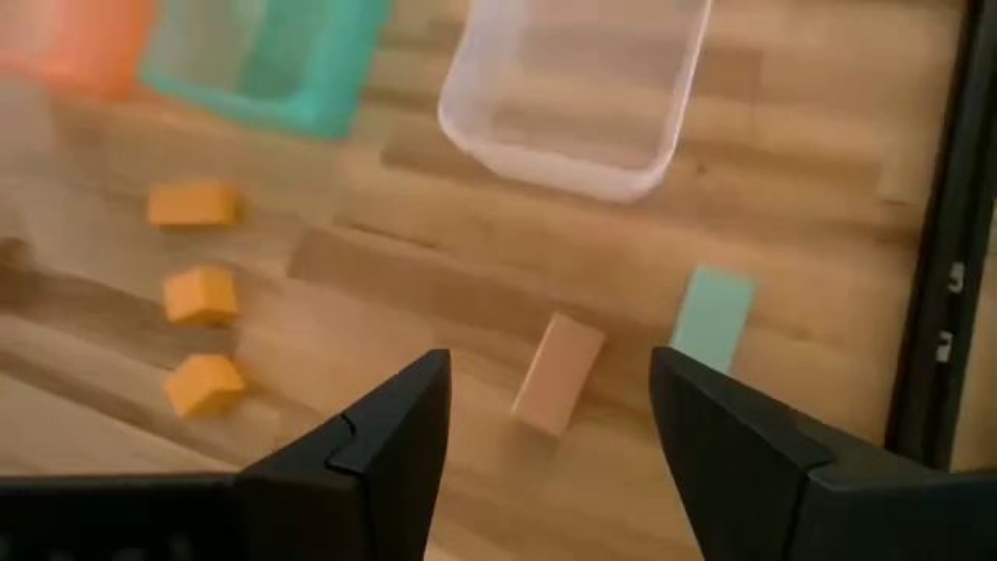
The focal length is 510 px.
[request] If I'm facing the camera, should I look to my left or right of the pale wooden brick at (556,374) to find the teal-green brick at (712,317)?
[reply] left
[request] Starting at the pale wooden brick at (556,374) in the picture, which direction, left or right, leads horizontally to the teal-green brick at (712,317)?
[reply] right
